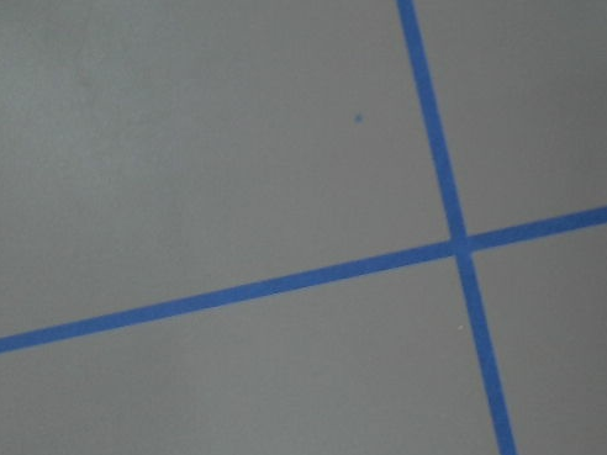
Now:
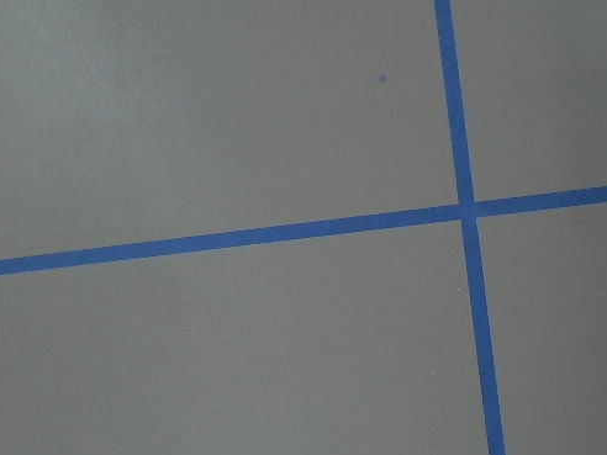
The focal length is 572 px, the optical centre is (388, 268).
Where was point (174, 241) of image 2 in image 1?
[169, 304]
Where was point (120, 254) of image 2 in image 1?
[119, 322]
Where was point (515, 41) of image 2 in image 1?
[493, 62]
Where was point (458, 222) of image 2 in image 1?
[452, 258]
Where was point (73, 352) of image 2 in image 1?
[85, 422]
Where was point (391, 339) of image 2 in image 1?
[396, 385]
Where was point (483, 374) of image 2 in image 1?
[493, 413]
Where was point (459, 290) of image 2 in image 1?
[460, 329]
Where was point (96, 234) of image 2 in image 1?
[94, 305]
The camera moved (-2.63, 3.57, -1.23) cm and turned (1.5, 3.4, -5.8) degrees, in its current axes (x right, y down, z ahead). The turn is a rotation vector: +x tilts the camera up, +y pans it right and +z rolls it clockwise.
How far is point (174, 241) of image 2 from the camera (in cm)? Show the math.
In image 1: (169, 304)
Lens distortion: small
Corrected for the turn = (169, 304) rotated by (-1.5, -3.4, 5.8) degrees = (125, 295)
Disparity in y = 295 − 241 = 54 px
Pixels from centre = 295 − 268 = 27 px
Depth = (focal length × move down − pixels from centre × move ahead) / disparity = (572 × 3.57 − 27 × (-1.23)) / 54 = (2042.04 − (-33.21)) / 54 = 2075.25 / 54 = 38.4 cm
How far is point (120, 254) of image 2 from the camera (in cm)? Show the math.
In image 1: (119, 322)
Lens distortion: small
Corrected for the turn = (119, 322) rotated by (-1.5, -3.4, 5.8) degrees = (71, 309)
Disparity in y = 309 − 254 = 55 px
Pixels from centre = 309 − 268 = 41 px
Depth = (focal length × move down − pixels from centre × move ahead) / disparity = (572 × 3.57 − 41 × (-1.23)) / 55 = (2042.04 − (-50.43)) / 55 = 2092.47 / 55 = 38.0 cm
